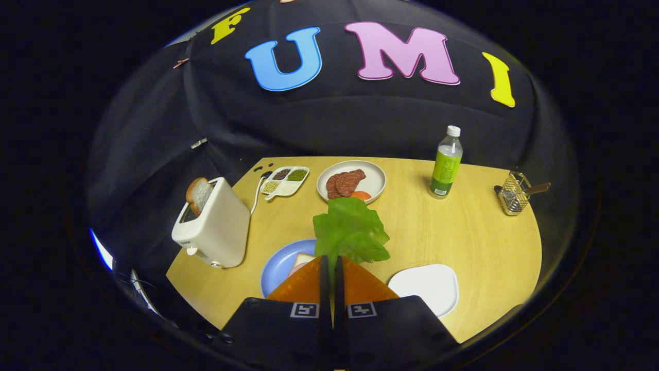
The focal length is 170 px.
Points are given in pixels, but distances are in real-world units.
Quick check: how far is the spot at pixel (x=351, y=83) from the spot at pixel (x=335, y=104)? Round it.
11 cm.
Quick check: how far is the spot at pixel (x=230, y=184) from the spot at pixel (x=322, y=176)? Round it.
71 cm.
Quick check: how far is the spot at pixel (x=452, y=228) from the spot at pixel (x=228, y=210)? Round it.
54 cm.
